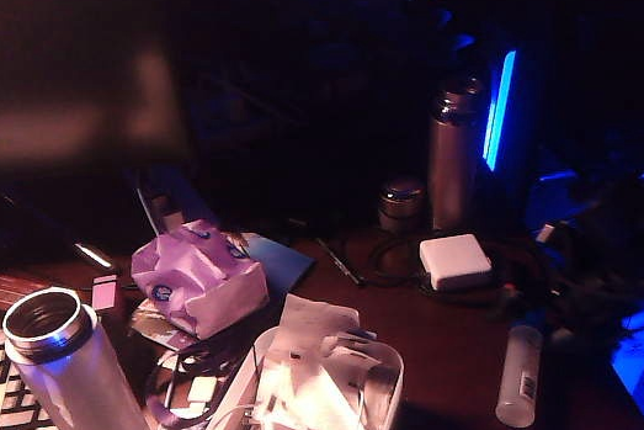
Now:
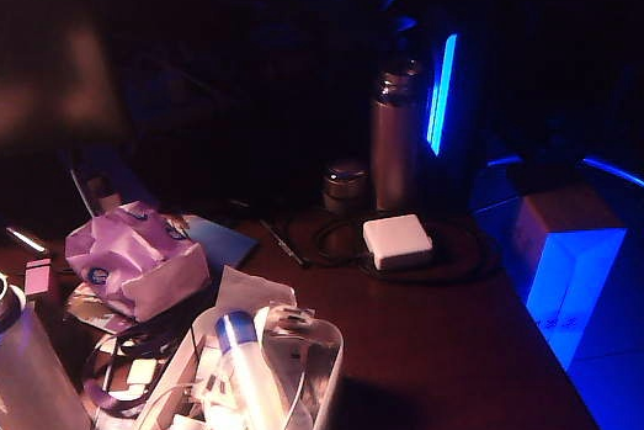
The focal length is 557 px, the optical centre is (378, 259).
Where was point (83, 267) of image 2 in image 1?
[147, 284]
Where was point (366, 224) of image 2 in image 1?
[423, 244]
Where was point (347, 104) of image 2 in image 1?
[402, 121]
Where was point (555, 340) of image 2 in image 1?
[621, 368]
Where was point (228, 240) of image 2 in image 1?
[286, 259]
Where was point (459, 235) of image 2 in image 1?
[519, 256]
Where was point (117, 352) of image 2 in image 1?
[178, 369]
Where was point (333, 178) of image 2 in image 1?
[389, 196]
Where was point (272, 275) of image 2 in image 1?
[332, 296]
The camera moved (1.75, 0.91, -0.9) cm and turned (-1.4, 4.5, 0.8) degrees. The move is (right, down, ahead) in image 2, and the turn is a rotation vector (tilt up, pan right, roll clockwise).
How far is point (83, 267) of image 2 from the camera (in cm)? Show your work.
Same point in image 1: (147, 284)
Lens distortion: small
With the camera's turn undone = (147, 284) rotated by (1.4, -4.5, -0.8) degrees = (94, 275)
Parallax in x = 94 - 83 = 11 px
Pixels from centre = 94 - 378 = -284 px
Depth = (focal length * move right - pixels from centre * move ahead) / parallax = (557 * 1.75 - (-284) * (-0.9)) / 11 = (974.75 - 255.6) / 11 = 719.15 / 11 = 65.4 cm
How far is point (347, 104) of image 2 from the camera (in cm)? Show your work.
Same point in image 1: (402, 121)
Lens distortion: small
With the camera's turn undone = (402, 121) rotated by (1.4, -4.5, -0.8) degrees = (356, 106)
Parallax in x = 356 - 347 = 9 px, too small to triangulate
Depth by eye ≈ 107.6 cm
